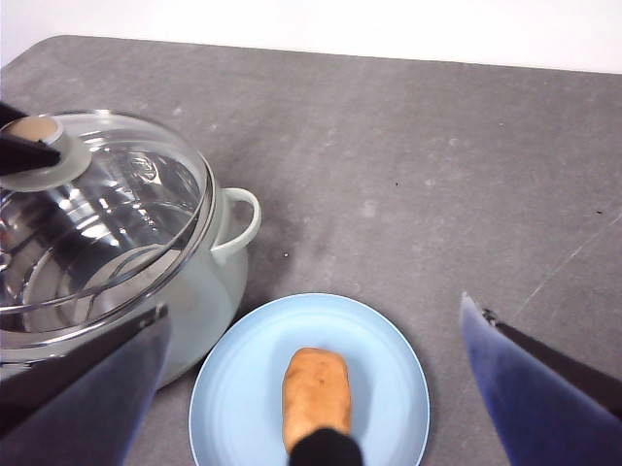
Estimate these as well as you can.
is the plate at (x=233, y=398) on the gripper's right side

No

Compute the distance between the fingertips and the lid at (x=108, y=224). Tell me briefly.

Approximately 405 mm.

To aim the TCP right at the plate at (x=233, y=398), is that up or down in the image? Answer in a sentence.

Move down in the image.

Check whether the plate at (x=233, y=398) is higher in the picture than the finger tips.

No.

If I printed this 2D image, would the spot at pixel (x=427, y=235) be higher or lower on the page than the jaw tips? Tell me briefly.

The spot at pixel (x=427, y=235) is higher in the 2D image.

